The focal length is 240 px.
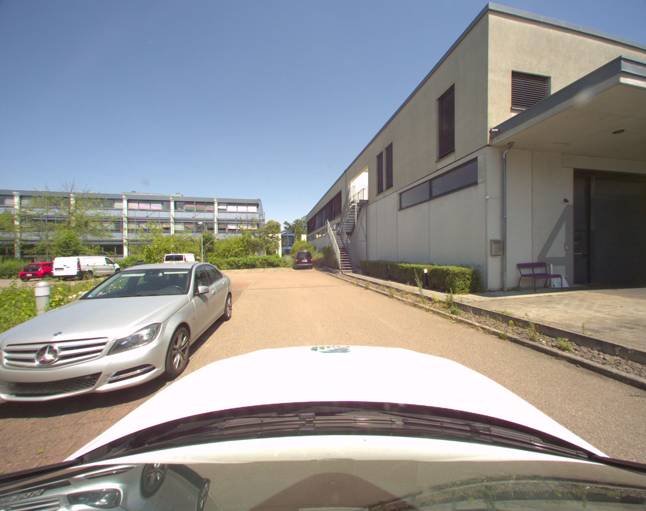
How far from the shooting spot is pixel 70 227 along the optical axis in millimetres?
27719

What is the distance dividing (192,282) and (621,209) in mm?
15264

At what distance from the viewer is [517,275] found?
8.16m

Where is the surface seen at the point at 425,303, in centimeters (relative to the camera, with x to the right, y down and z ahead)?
(277, 138, 682)

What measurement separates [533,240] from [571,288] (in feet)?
6.06

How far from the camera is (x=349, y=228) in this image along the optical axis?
22.6m

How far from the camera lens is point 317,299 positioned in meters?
8.50

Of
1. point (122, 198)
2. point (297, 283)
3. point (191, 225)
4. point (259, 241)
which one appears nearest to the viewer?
point (297, 283)

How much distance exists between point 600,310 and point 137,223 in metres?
44.7

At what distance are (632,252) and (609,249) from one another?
1308mm

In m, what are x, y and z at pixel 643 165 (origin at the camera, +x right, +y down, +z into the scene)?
(12.20, -3.38, 9.34)

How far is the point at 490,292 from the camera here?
7.72m

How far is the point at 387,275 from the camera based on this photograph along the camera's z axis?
12482 millimetres

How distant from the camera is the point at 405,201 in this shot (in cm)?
1364

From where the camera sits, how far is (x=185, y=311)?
3.49 meters

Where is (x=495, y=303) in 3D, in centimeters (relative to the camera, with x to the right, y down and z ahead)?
(432, 125, 621)

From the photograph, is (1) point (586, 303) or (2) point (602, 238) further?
(2) point (602, 238)

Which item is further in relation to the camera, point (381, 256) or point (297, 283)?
point (381, 256)

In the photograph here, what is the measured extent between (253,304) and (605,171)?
1364 centimetres

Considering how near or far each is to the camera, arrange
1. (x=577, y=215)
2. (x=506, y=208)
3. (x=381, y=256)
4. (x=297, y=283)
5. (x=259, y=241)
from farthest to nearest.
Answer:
1. (x=259, y=241)
2. (x=381, y=256)
3. (x=297, y=283)
4. (x=577, y=215)
5. (x=506, y=208)

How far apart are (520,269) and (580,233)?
12.7 ft

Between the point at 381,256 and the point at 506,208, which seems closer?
the point at 506,208

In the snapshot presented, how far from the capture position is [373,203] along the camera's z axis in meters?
17.0
